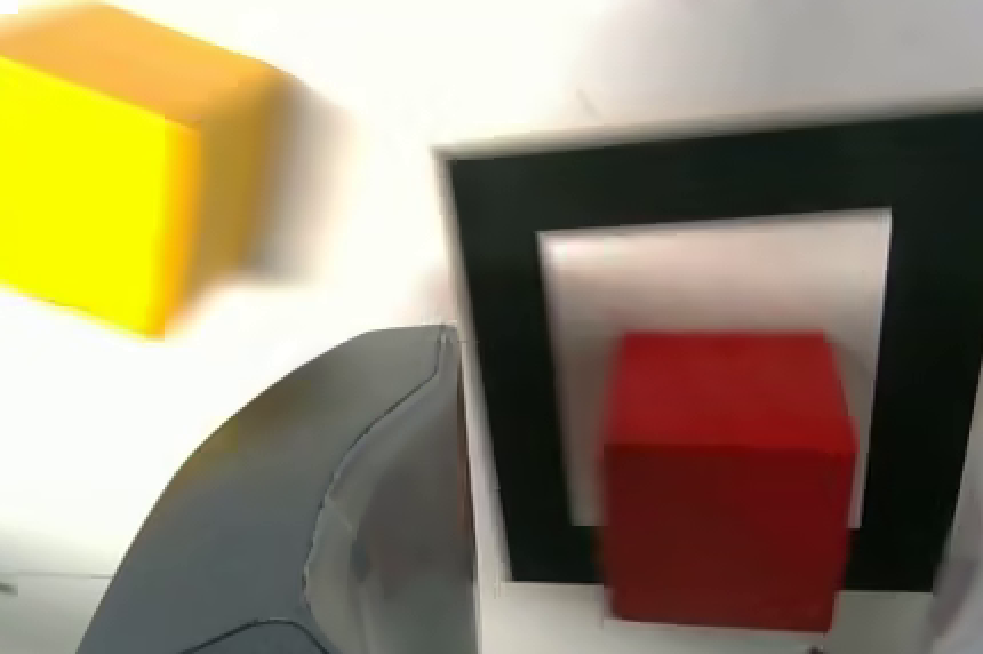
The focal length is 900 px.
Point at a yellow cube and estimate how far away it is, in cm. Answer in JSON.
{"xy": [115, 136], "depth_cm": 13.3}
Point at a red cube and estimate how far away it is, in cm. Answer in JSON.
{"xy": [728, 428], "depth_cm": 14.4}
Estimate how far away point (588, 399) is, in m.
0.19
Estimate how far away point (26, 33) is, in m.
0.14
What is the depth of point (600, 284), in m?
0.17
